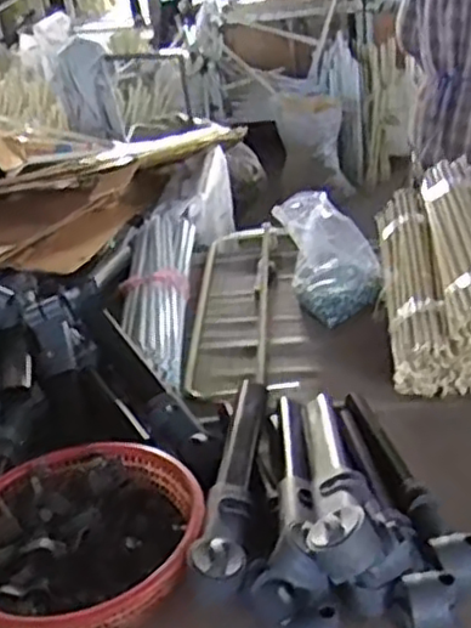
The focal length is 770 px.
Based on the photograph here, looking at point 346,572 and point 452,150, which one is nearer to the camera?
point 346,572

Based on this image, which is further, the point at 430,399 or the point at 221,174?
the point at 221,174

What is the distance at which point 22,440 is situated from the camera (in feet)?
3.815

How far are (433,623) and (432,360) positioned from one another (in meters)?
0.479

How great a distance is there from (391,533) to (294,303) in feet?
2.579

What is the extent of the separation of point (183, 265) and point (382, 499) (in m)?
0.898

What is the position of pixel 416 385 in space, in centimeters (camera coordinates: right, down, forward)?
(29.7, 11.7, 124.6)

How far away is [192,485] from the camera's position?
0.998 m

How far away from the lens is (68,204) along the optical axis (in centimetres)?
186.0

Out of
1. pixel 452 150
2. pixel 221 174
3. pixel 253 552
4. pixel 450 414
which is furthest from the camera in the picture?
pixel 221 174

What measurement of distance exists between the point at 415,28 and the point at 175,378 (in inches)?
54.54

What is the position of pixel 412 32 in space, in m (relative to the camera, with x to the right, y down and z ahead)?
(0.510, -0.811, 2.236)

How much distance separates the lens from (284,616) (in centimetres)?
84.9

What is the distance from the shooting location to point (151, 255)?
5.770ft

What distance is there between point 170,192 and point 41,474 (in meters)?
1.340

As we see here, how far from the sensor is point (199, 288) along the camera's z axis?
1702 mm

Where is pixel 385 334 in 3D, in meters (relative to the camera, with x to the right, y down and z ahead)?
(0.281, 0.039, 1.434)

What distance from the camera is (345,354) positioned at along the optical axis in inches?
56.32

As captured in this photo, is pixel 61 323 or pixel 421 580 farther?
pixel 61 323

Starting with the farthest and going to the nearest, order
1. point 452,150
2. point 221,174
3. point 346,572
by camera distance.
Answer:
point 221,174 > point 452,150 > point 346,572

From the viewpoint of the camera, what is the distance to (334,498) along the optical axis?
0.865 m

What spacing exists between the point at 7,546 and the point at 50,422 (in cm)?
26.7

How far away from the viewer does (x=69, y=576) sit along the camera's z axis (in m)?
0.922
